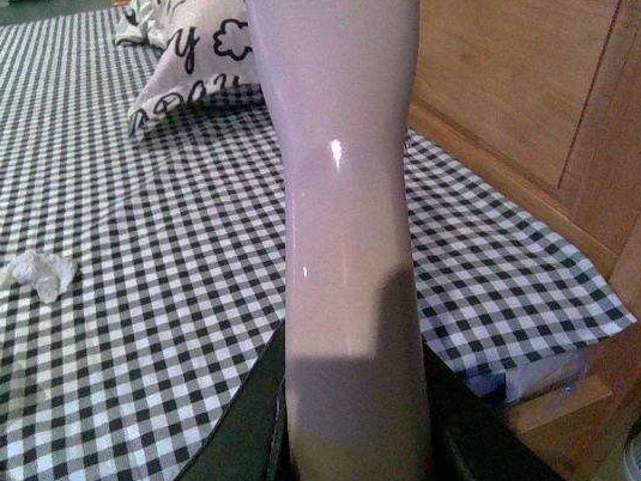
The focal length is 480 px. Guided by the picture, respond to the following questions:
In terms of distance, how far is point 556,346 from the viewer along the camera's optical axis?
406mm

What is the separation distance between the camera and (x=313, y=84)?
94mm

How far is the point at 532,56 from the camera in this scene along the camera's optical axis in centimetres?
47.6

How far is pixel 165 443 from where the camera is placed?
34.8 cm

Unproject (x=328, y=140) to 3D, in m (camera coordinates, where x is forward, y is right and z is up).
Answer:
(0.089, 0.001, 0.019)

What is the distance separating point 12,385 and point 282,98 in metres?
0.41

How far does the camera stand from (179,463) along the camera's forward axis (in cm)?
33.9

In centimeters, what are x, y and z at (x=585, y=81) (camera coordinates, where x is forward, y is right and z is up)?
(42.6, 23.4, 14.1)

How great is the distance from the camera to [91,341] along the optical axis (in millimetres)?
418

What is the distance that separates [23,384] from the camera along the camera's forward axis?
0.39 m

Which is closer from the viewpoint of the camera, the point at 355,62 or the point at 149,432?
the point at 355,62

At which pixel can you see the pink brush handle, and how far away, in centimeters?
(338, 142), 8.9 centimeters

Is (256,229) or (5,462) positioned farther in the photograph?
(256,229)

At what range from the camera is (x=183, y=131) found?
2.402ft

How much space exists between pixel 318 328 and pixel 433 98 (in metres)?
0.64

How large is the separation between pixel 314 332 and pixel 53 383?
396mm

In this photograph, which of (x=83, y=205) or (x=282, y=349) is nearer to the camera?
(x=282, y=349)

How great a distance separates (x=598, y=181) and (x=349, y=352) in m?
0.44
